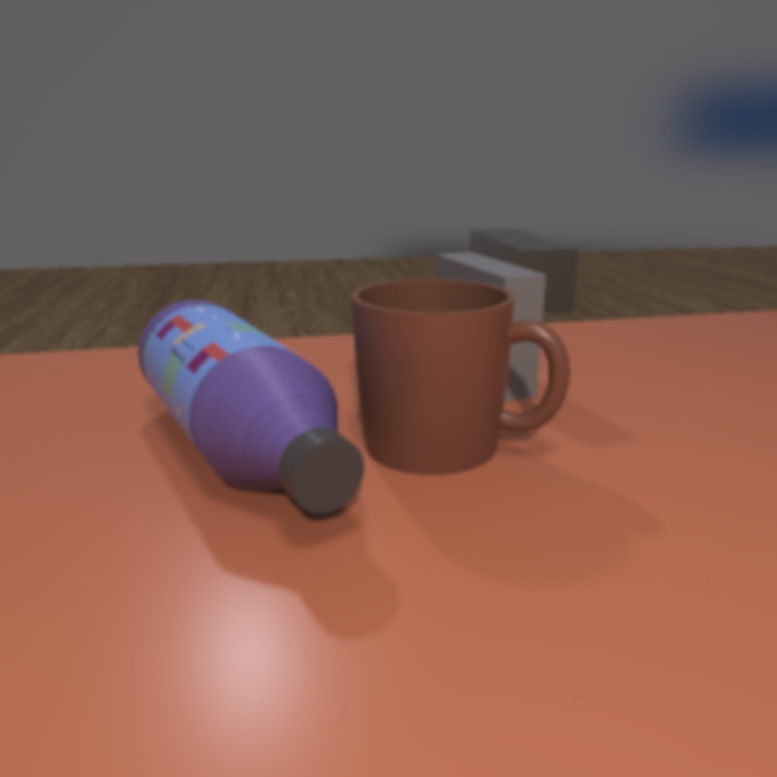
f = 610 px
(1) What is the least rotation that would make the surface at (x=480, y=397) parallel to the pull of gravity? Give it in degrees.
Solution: 4°
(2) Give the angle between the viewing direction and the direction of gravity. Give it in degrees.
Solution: 69°
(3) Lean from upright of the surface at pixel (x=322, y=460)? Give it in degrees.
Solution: 0°
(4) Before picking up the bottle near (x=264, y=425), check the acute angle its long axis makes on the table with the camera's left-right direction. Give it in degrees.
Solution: 59°
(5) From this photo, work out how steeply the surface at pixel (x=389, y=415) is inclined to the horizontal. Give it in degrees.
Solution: 86°
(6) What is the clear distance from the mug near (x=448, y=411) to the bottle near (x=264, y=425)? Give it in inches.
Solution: 0.6 inches
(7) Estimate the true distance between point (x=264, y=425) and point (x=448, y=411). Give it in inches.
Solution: 3.3 inches
